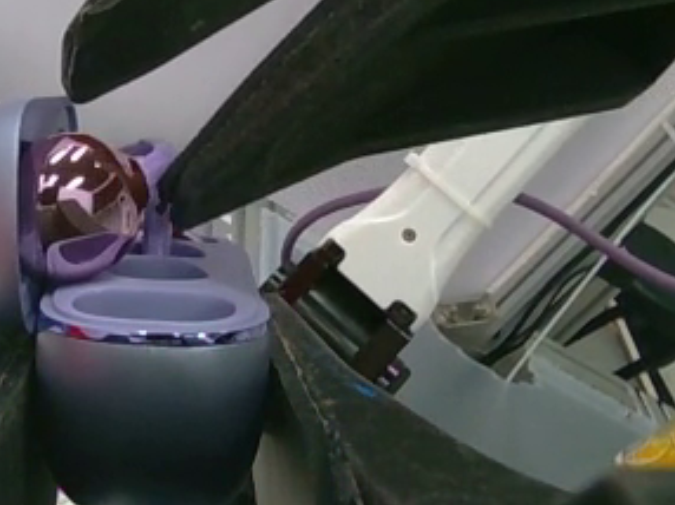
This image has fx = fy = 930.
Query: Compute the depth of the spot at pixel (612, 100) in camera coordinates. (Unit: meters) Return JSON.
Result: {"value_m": 0.15}
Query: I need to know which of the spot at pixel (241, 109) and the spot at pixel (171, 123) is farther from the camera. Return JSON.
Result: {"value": "spot at pixel (171, 123)"}
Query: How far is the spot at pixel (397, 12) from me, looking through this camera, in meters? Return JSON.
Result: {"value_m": 0.11}
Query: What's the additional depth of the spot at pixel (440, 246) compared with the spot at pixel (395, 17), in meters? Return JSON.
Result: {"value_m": 0.37}
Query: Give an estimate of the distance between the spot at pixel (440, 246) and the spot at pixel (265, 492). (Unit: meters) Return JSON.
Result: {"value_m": 0.36}
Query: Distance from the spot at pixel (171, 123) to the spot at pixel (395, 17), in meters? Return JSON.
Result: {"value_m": 0.67}
